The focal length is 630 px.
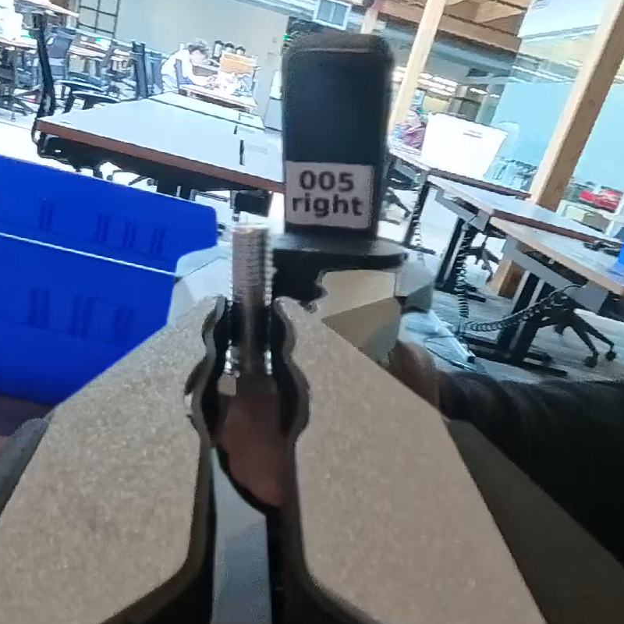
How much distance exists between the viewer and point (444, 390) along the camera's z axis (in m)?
0.35

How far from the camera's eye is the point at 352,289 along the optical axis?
8.09 inches

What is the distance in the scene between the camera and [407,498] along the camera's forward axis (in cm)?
8.2

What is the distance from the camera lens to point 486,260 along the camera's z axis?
5014mm

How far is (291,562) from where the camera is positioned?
72mm

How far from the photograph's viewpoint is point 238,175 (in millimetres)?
1881
